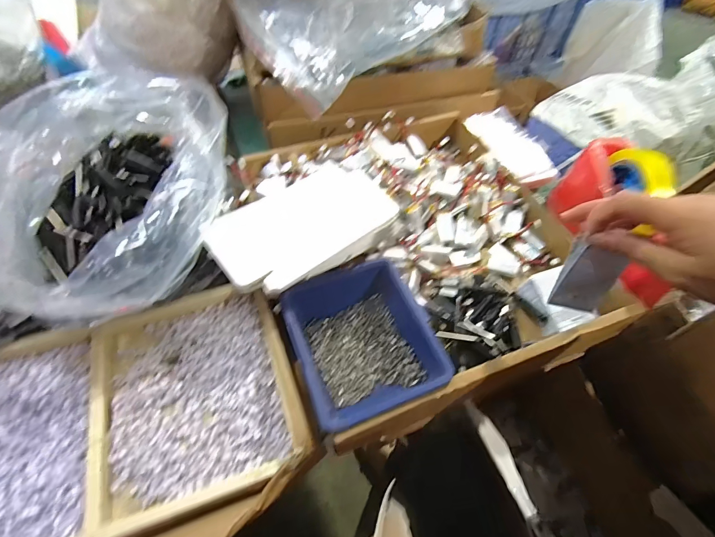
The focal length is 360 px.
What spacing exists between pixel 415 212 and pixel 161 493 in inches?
14.96

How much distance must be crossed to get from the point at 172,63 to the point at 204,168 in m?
0.287

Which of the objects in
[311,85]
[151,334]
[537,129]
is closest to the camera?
[151,334]

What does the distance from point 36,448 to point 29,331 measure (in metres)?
0.114

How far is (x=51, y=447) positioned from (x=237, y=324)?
0.583 ft

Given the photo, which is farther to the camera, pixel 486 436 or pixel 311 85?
pixel 486 436

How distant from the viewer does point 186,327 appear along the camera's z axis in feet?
1.238

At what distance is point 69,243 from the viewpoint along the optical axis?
0.363m

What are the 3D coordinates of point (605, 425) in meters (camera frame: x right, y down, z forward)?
(0.508, 0.321, 0.747)

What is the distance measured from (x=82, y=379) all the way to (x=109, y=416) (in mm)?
47

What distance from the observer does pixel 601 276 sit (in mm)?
295

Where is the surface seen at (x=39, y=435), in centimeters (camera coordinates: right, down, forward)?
(-27.5, 14.4, 31.6)

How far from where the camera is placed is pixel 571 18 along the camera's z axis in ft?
4.699

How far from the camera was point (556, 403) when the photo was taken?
832 millimetres

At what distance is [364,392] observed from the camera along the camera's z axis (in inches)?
13.77

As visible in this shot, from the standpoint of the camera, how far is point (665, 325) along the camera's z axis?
26.29 inches

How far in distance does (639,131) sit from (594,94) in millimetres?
174

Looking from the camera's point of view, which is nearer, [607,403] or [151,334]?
[151,334]

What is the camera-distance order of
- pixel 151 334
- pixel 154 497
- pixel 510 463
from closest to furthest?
pixel 154 497 → pixel 151 334 → pixel 510 463

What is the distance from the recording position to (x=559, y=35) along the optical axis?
1.435 meters

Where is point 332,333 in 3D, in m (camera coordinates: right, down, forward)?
(-0.026, 0.068, 0.387)

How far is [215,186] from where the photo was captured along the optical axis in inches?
14.12
